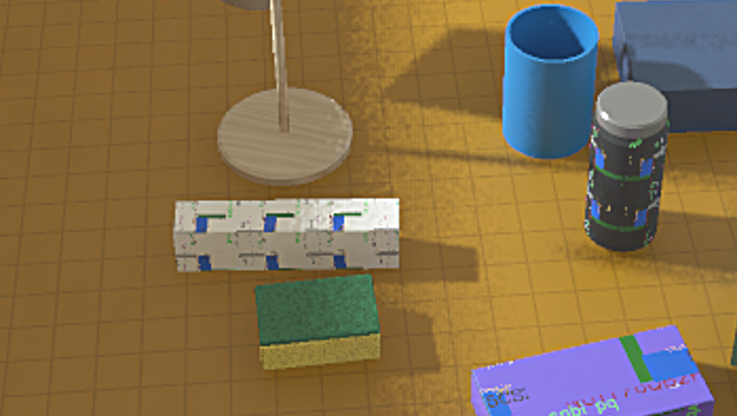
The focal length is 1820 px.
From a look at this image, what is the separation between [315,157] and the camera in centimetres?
162.5

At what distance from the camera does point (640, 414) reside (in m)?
1.379

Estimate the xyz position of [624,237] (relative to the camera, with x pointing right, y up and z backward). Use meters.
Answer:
(0.215, -0.025, -1.533)

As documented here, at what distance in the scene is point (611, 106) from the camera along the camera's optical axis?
4.808 feet

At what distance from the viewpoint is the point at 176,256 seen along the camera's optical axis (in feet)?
5.038

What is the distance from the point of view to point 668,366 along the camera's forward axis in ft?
4.632

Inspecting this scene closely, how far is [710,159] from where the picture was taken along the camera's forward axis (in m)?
1.632

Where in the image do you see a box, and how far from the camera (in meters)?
[590,402], 1.389 meters

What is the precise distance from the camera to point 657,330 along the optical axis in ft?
4.718

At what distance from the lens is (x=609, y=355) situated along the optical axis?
55.94 inches
